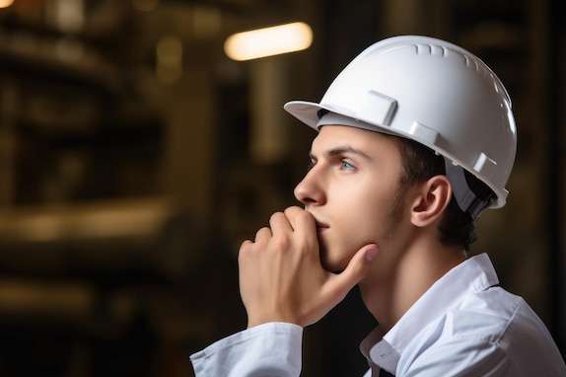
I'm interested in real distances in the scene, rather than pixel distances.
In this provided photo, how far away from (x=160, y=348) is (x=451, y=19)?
3085mm

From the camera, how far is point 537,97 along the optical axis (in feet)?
14.5

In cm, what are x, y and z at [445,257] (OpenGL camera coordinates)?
(36, -15, -166)

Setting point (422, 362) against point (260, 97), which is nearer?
point (422, 362)

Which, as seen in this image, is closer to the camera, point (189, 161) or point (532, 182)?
point (532, 182)

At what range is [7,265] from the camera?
6.41m

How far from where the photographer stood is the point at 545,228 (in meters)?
4.39

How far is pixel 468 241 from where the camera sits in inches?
68.2

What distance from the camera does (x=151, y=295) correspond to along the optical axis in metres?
5.30

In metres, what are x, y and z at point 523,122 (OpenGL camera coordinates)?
(1.48, 0.40, -4.57)

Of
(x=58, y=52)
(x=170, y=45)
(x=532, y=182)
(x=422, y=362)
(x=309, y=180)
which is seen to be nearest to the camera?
(x=422, y=362)

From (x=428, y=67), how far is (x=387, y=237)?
39 centimetres

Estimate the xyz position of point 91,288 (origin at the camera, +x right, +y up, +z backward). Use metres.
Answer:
(-1.51, -0.79, -5.81)

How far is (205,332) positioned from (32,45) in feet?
10.5

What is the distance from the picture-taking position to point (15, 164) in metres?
8.15

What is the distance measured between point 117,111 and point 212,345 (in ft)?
21.3

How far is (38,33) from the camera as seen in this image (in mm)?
6704

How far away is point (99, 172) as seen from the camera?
28.0 feet

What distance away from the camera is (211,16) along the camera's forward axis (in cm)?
801

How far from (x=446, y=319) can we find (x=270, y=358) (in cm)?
35

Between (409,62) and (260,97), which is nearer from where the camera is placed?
(409,62)

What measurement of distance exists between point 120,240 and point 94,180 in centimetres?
350

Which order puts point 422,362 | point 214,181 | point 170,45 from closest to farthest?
point 422,362 → point 214,181 → point 170,45
